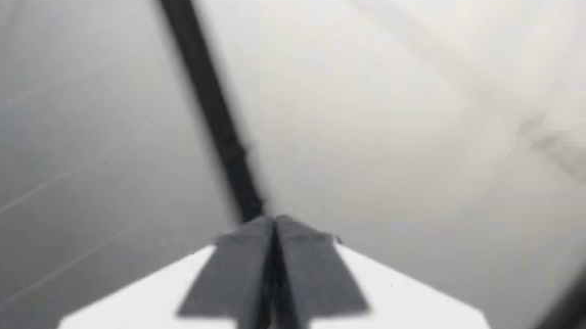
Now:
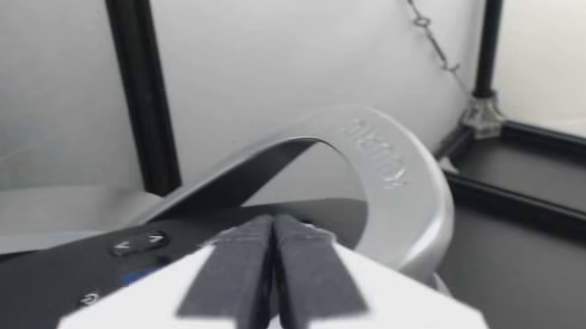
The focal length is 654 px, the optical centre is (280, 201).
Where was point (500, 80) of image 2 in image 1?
out of view
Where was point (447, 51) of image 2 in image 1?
out of view
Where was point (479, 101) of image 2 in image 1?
out of view
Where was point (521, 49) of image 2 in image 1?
out of view
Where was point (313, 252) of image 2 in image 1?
on the gripper
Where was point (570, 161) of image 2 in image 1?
out of view
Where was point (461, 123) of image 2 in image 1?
out of view
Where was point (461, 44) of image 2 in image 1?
out of view
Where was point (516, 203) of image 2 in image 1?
out of view
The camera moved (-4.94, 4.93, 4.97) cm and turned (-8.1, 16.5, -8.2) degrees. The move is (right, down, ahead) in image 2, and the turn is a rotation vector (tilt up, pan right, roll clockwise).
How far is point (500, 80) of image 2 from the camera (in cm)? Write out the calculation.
In image 1: out of view, so can't triangulate
Estimated depth ~ 90.8 cm
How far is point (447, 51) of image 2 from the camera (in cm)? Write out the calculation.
In image 1: out of view, so can't triangulate
Estimated depth ~ 78.3 cm
